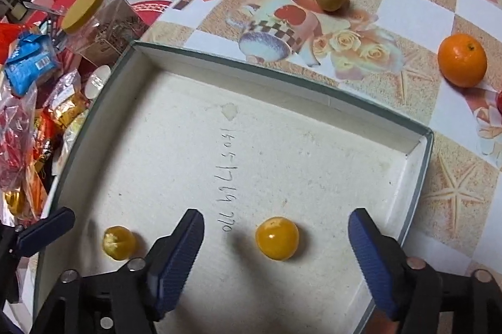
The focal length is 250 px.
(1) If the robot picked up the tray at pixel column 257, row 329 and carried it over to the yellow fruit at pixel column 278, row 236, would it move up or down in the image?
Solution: up
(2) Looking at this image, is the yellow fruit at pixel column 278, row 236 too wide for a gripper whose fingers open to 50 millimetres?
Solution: no
